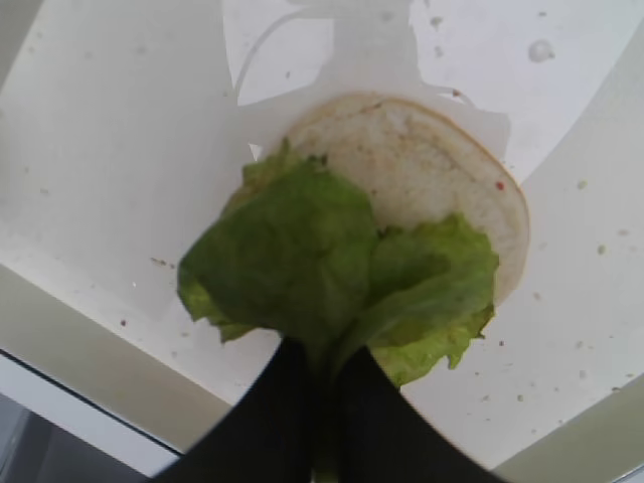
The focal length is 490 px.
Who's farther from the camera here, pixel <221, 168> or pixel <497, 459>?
pixel <497, 459>

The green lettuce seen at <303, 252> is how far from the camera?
9.8 cm

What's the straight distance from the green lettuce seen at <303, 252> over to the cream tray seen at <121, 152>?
9.3 cm

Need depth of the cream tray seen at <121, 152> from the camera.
16.1 cm

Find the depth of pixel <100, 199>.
16.9 cm

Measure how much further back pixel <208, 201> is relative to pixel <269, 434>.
9.4 cm

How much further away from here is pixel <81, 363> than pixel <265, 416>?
10.5 cm

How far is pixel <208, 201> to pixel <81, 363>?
8.0 cm

